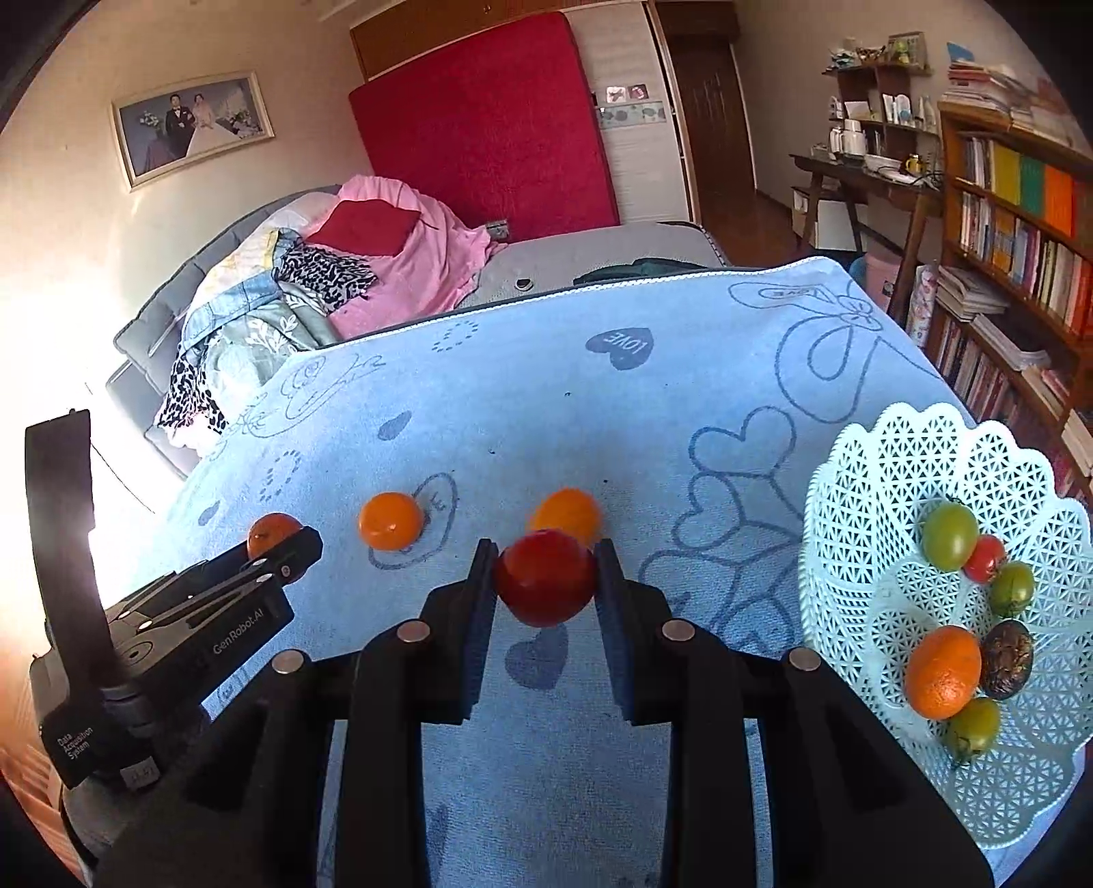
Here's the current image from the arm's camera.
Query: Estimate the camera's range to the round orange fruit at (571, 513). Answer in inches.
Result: 8.2
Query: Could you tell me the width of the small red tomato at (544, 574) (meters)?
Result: 0.027
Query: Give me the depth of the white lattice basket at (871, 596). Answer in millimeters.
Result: 143
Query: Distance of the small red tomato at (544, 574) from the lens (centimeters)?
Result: 10.7
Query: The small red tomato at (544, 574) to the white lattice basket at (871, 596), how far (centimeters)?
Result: 16.2
